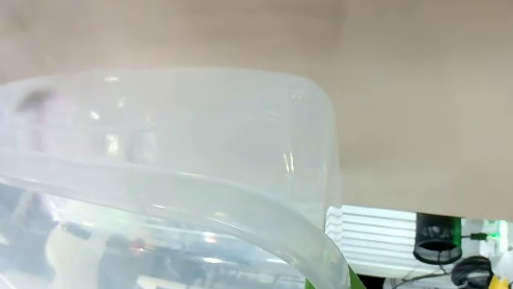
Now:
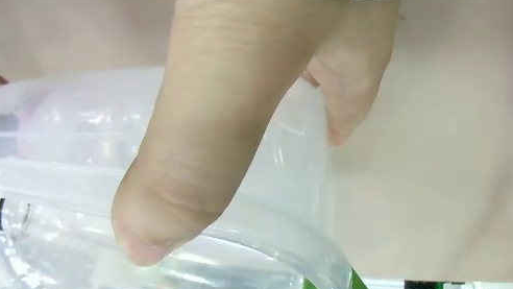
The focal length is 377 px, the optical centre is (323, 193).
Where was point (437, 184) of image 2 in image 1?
[463, 49]
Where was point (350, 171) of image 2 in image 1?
[350, 25]
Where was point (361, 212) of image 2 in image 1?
[363, 94]
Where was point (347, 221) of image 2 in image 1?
[346, 110]
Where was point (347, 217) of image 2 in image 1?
[346, 102]
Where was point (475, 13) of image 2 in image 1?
out of view
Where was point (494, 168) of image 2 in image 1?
out of view
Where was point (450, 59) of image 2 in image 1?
out of view
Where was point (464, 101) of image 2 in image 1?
out of view
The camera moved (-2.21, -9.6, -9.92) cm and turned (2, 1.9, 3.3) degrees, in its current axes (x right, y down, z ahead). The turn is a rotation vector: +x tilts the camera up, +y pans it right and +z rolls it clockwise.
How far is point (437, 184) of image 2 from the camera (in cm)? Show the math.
Match in image 1: (463, 49)
Lens distortion: too large to triangulate
Depth by eye ≈ 36.5 cm
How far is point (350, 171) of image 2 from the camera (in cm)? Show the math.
Match in image 1: (350, 25)
Lens distortion: too large to triangulate
Depth by eye ≈ 36.9 cm
